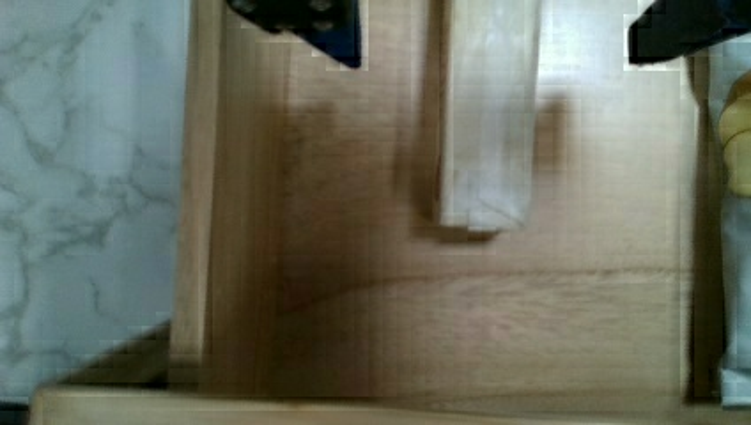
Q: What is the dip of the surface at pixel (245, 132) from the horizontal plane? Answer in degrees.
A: ~90°
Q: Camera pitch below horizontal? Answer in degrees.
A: ~87°
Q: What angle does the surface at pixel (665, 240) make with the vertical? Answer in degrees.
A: ~88°
